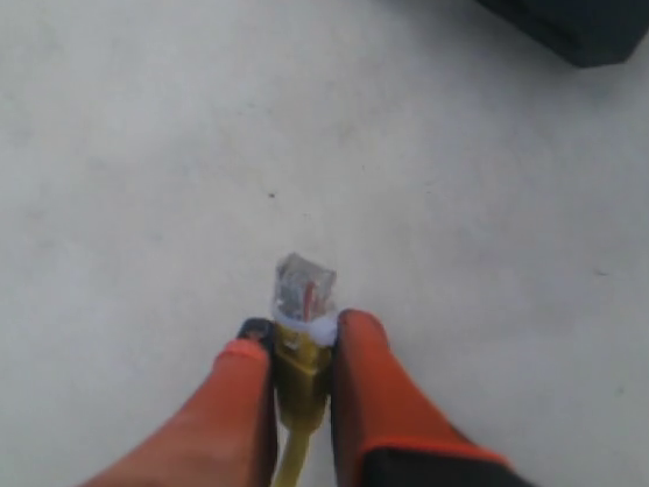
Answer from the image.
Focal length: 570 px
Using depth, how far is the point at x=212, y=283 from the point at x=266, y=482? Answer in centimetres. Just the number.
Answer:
6.4
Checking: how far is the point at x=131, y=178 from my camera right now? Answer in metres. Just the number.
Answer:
0.150
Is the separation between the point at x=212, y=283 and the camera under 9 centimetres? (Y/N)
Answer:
N.
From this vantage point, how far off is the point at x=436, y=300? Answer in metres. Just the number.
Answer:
0.154
